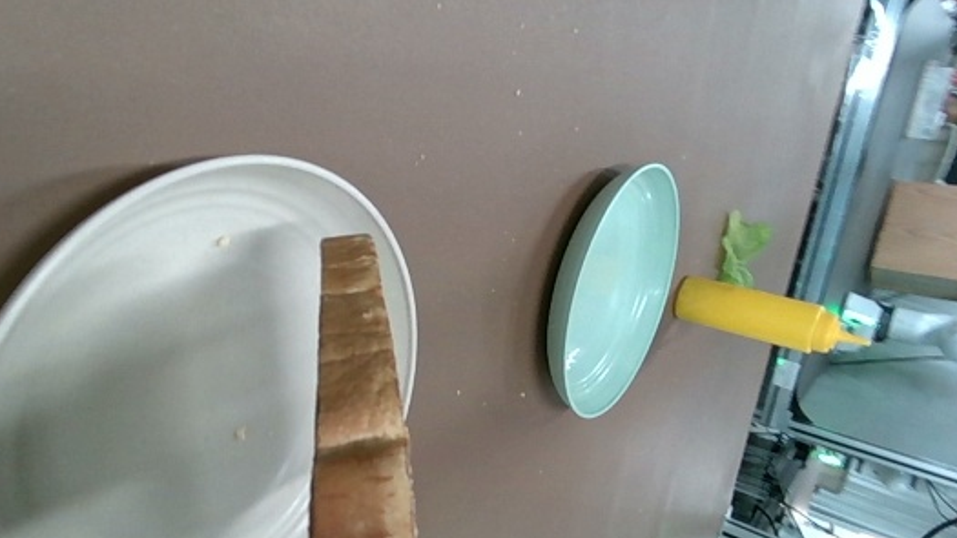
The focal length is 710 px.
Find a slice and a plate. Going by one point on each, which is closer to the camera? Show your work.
Slice: pixel (363, 464), depth ≈ 12.1 cm
Plate: pixel (99, 482), depth ≈ 23.6 cm
Depths: 12.1 < 23.6
Answer: slice
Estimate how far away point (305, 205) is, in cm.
27.5
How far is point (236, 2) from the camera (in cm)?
24.0
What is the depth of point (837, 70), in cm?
116.8
